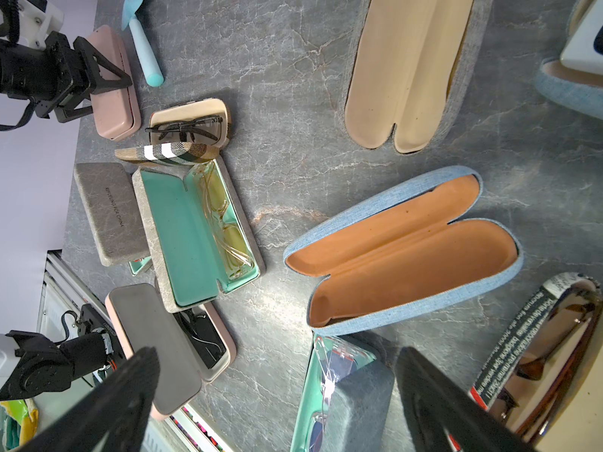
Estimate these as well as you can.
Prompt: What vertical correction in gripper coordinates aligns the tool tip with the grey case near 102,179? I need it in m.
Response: down: 0.031 m

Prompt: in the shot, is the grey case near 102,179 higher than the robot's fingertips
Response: yes

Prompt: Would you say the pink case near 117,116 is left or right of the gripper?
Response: left

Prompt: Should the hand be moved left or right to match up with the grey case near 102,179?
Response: left

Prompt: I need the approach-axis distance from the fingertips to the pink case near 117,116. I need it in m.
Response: 0.343 m

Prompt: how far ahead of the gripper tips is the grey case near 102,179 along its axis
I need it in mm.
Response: 298 mm

